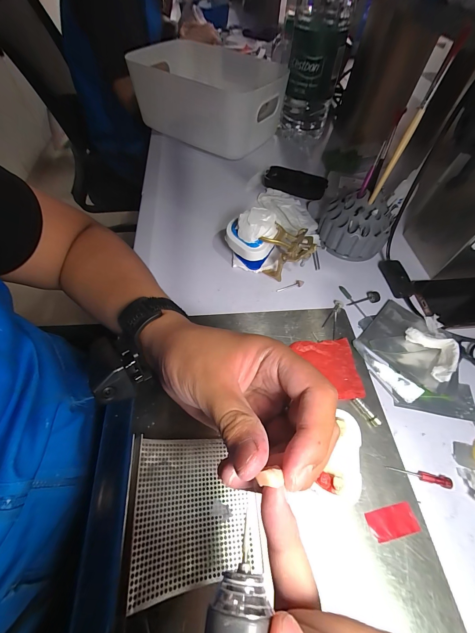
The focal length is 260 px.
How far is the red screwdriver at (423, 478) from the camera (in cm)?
25.1
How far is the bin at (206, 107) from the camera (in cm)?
56.9
